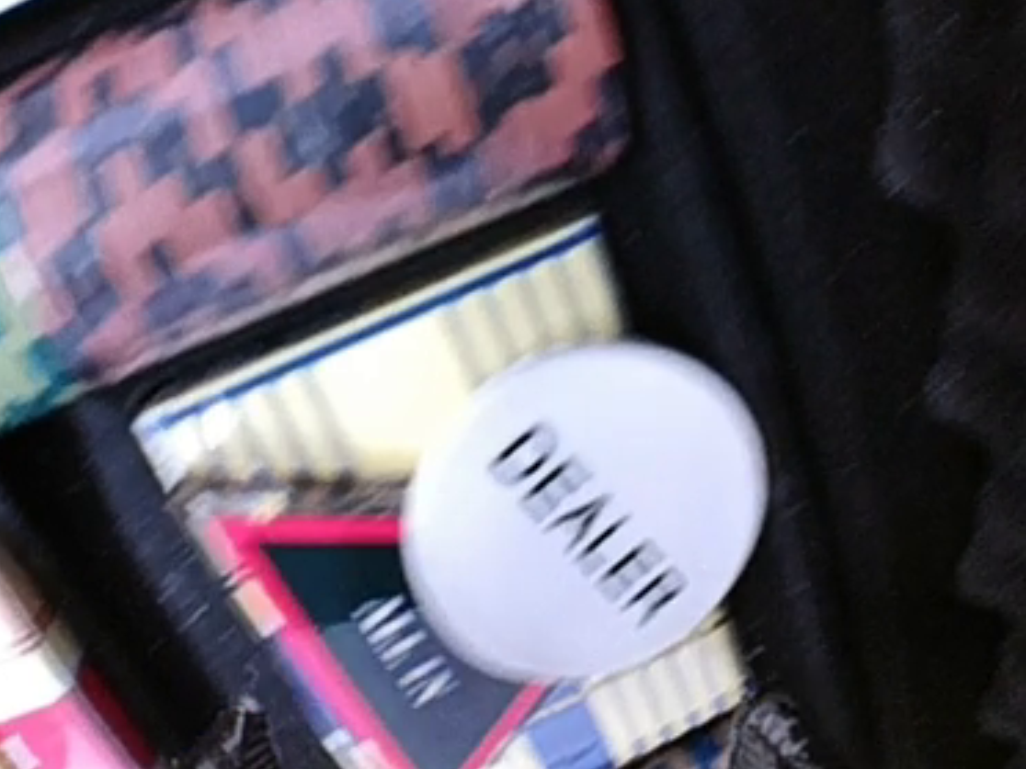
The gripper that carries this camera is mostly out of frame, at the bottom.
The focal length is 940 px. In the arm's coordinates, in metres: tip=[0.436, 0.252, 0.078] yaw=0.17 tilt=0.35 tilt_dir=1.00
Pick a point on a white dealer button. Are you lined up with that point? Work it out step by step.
White dealer button: at (580, 525)
Where the gripper would land: (466, 647)
Gap right in the picture ≈ 0.015 m
Gap up in the picture ≈ 0.017 m
Picture right, in the arm's axes = (cos(yaw), sin(yaw)) = (cos(0.17), sin(0.17)) = (0.986, 0.169)
Picture up, in the arm's axes = (-sin(yaw), cos(yaw)) = (-0.169, 0.986)
Move = gap right · picture right + gap up · picture up = 0.015 · (0.986, 0.169) + 0.017 · (-0.169, 0.986) = (0.012, 0.019) m
New position = tip + move = (0.436, 0.252) + (0.012, 0.019) = (0.448, 0.271) m
Distance to move = √(0.012² + 0.019²) = 0.022 m
Lined up (within 0.02 m)? 0.022 ≥ 0.02, so no
